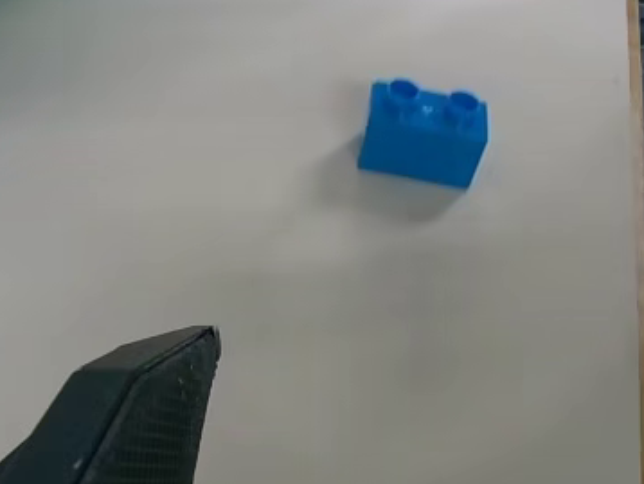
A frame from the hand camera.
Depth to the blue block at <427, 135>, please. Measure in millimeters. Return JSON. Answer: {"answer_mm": 186}
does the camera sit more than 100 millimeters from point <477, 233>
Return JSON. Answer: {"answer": true}
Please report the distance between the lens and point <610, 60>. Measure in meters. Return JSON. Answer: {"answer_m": 0.244}
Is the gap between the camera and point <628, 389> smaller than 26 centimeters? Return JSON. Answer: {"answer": true}
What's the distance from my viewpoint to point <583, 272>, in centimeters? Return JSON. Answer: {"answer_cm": 18.2}
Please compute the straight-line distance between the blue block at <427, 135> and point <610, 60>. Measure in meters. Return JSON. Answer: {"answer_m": 0.101}
